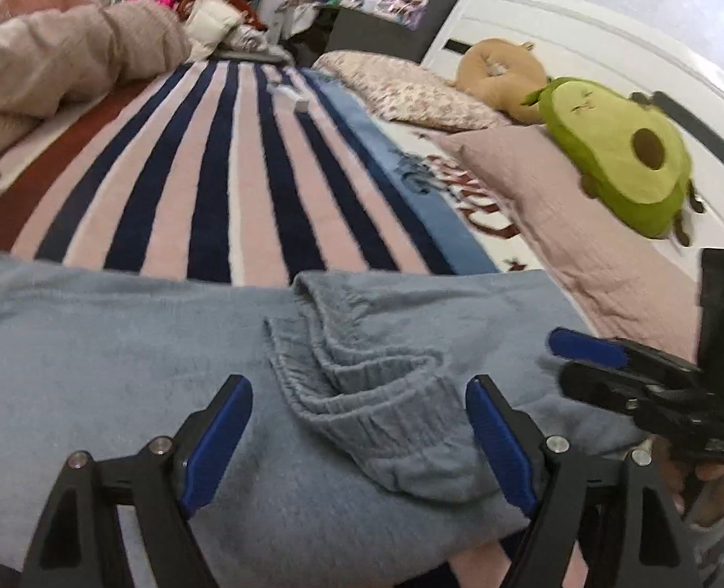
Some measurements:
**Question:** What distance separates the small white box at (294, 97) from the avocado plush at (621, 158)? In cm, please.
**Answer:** 62.8 centimetres

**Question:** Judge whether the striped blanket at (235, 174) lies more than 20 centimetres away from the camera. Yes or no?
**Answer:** yes

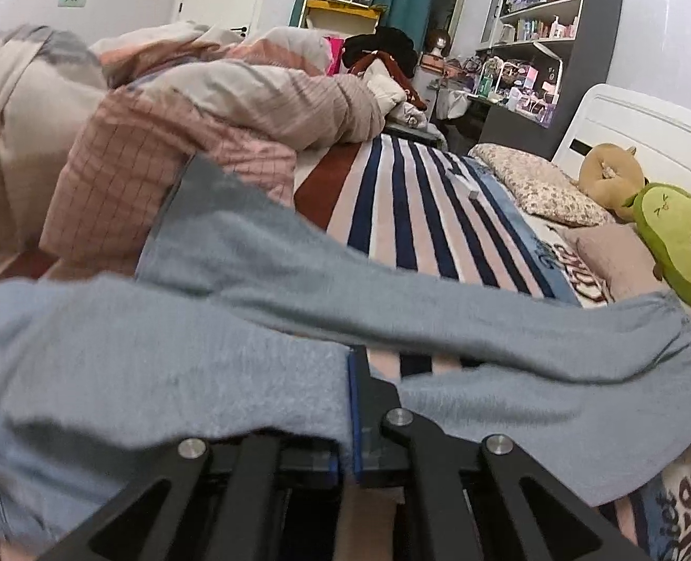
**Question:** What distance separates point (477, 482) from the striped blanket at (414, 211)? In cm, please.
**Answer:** 59.2 centimetres

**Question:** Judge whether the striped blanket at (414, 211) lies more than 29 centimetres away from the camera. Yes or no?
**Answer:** yes

